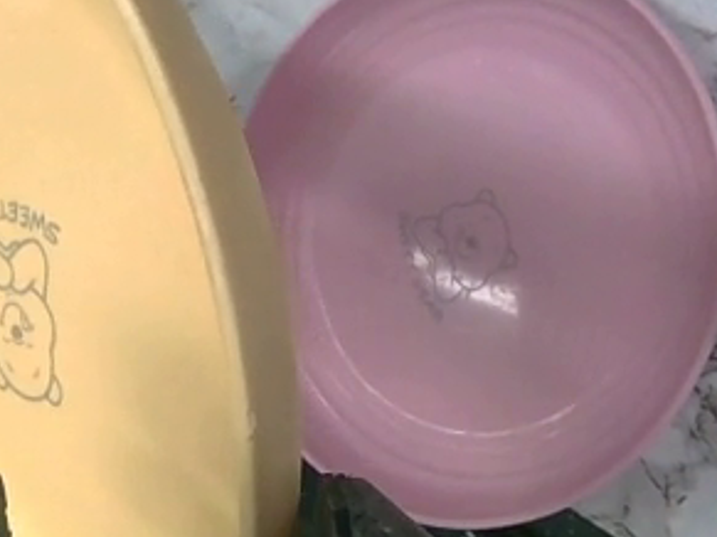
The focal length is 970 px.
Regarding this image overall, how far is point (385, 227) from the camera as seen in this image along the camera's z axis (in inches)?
15.10

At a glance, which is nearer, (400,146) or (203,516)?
(203,516)

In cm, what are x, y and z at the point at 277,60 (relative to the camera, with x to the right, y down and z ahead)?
(-3.2, -8.0, 38.4)

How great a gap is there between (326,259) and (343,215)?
0.019 m

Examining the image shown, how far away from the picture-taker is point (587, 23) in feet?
1.079

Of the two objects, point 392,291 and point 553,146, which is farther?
point 392,291

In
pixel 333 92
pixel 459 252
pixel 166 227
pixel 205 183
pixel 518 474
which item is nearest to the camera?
pixel 205 183

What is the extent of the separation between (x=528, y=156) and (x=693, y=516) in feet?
0.427

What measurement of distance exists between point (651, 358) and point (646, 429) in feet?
0.087

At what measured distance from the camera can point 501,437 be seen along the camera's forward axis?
0.349m

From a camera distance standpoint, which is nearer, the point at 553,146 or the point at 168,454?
the point at 168,454

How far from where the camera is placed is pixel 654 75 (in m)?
0.317

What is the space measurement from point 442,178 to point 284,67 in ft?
0.251

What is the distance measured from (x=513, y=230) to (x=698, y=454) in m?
0.095

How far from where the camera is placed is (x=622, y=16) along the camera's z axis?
313 millimetres

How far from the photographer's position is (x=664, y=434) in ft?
1.074

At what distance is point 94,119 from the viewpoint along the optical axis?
0.168 m

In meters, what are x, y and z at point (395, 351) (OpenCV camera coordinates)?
(0.013, 0.032, 0.378)

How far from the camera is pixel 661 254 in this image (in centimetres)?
32.0

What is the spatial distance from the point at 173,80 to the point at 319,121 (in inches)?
10.90

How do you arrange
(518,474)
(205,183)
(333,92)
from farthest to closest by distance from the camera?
(333,92) > (518,474) > (205,183)

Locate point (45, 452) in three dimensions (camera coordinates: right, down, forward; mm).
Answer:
(-69, 41, 206)

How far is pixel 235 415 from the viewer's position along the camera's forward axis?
0.397 feet
